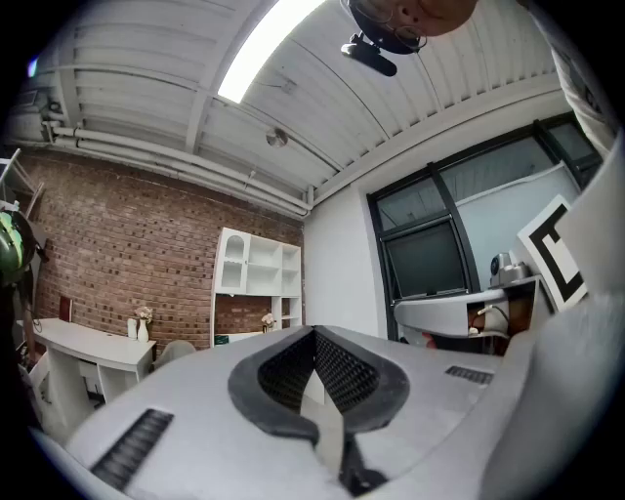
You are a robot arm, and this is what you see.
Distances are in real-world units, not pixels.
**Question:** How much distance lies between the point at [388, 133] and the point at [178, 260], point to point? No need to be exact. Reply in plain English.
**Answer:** About 2.9m, straight-line.

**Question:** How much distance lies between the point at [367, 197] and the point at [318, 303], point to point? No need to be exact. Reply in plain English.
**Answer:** About 1.7m, straight-line.

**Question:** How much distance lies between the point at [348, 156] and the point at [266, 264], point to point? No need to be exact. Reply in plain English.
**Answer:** About 1.9m, straight-line.

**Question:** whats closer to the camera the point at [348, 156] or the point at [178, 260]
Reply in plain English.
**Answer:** It looks like the point at [178, 260] is nearer.

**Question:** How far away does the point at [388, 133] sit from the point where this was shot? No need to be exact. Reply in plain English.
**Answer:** Estimated at 1.4m.

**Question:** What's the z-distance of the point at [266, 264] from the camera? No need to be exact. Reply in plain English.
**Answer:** Roughly 1.9m.

